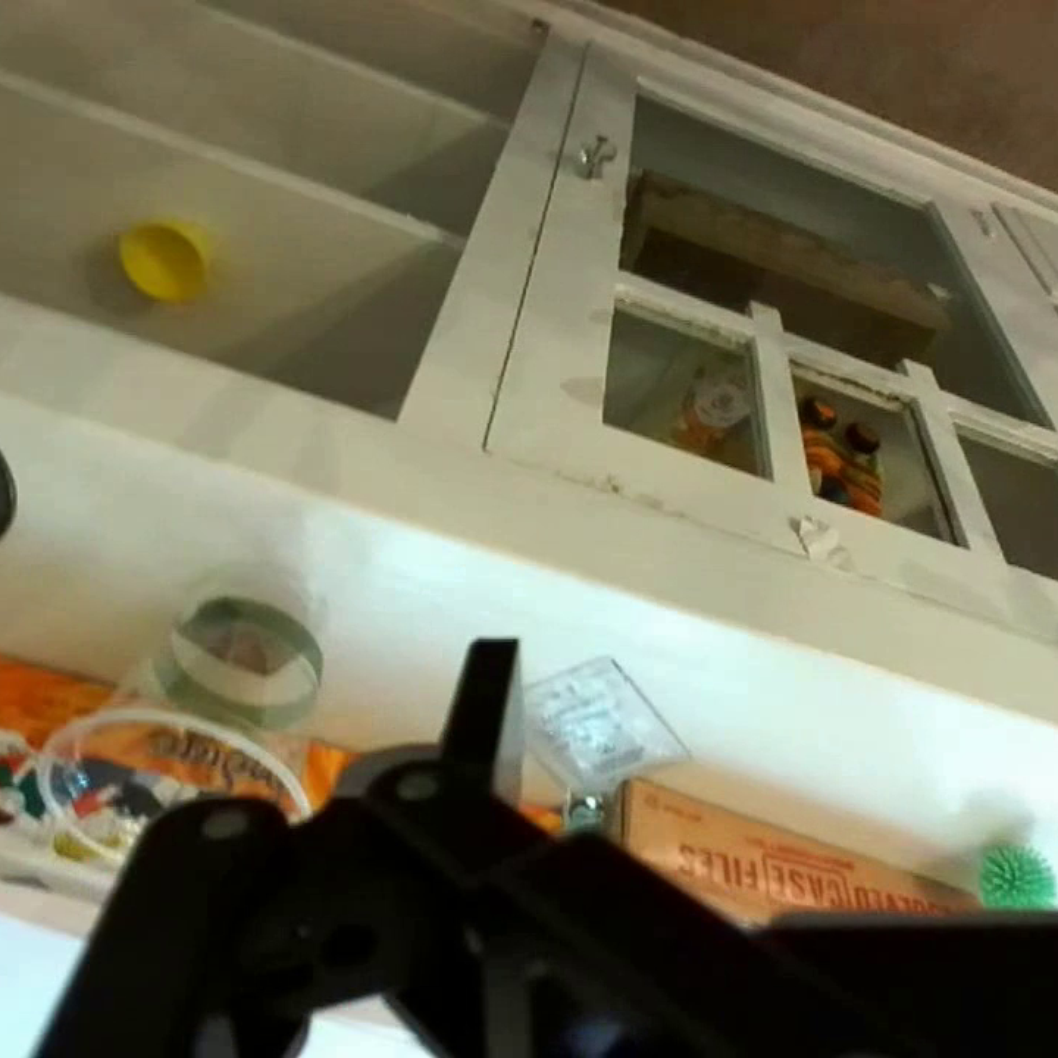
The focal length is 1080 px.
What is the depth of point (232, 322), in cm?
79.4
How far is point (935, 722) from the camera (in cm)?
49.8
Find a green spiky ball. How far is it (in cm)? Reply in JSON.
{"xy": [1014, 869], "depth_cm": 54.4}
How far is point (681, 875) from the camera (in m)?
0.500
